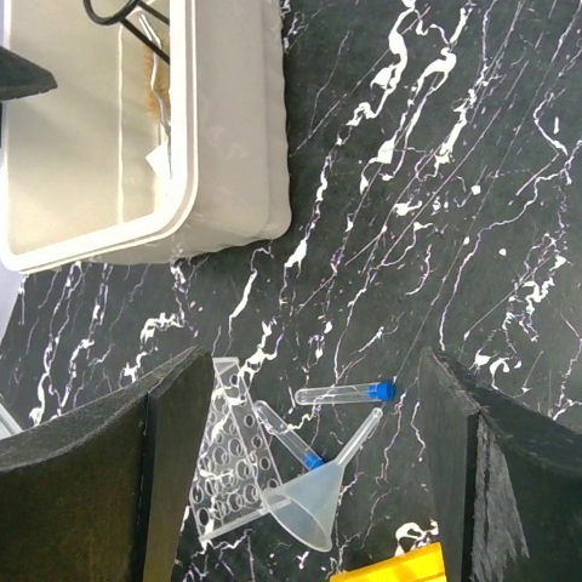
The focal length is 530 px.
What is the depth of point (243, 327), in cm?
46.6
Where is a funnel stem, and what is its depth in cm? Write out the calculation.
Pixel: (365, 431)
Endpoints: (339, 463), (381, 410)
Apparent size = sqrt((381 - 339)**2 + (463 - 410)**2) = 68 px
True size ~ 5.0 cm
Distance from the camera = focal length * true size / apparent size = 530 * 5.0 / 68 = 39.0 cm
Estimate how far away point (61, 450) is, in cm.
7.5
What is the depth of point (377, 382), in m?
0.388
